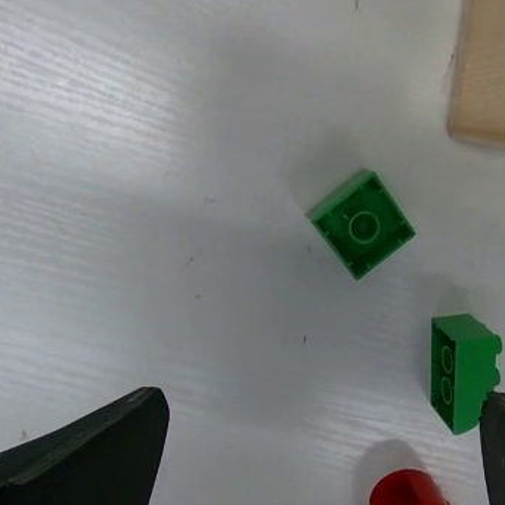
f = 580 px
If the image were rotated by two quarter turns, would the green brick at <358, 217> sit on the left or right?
left
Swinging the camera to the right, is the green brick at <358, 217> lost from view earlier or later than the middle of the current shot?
later
